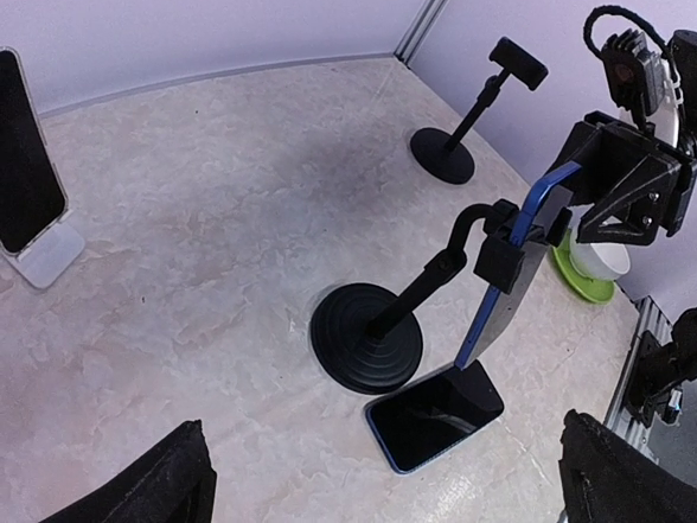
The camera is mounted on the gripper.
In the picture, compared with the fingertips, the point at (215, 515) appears lower.
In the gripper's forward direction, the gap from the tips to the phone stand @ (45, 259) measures 18.5 cm.
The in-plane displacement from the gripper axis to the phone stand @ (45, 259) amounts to 29.1 cm to the left and 5.2 cm down.
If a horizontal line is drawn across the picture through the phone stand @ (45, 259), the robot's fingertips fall below it.
